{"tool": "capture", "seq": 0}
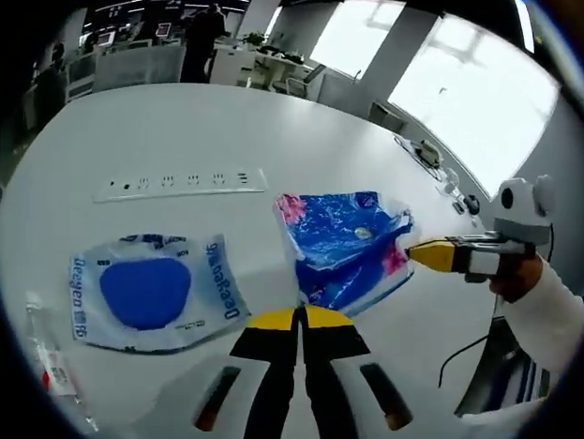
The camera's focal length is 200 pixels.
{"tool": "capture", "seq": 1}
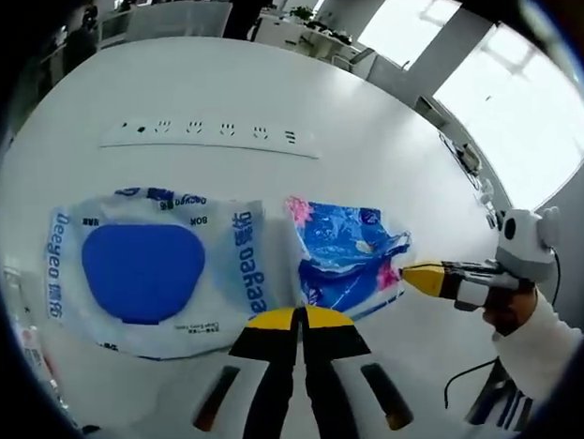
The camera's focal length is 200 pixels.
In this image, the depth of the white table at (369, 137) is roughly 34.7 centimeters.
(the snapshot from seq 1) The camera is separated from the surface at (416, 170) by 37.5 centimeters.
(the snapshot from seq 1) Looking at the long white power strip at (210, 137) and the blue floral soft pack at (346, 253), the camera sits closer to the blue floral soft pack.
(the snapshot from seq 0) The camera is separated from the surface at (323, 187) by 38.6 centimeters.
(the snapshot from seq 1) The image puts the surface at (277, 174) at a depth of 20.9 centimeters.
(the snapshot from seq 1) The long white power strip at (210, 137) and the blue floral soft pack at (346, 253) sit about 18.9 centimeters from each other.
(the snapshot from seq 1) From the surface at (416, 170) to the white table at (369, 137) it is 14.1 centimeters.
